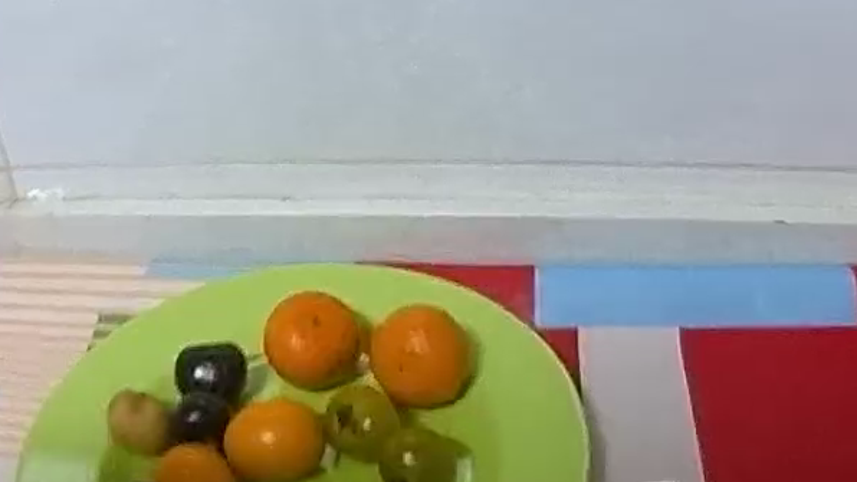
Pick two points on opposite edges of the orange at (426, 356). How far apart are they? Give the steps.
Real size ≈ 3.9 cm
Endpoints: (370, 356), (469, 356)
Apparent size = 469 - 370 = 99 px
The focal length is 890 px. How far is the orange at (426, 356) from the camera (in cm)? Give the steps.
Distance from the camera = focal length * real size / apparent size = 890 * 3.9 / 99 = 35.1 cm
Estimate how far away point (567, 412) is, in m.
0.330
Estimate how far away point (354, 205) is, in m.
0.419
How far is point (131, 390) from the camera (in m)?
0.340
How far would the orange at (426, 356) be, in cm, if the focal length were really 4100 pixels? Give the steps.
Distance from the camera = focal length * real size / apparent size = 4100 * 3.9 / 99 = 161.5 cm
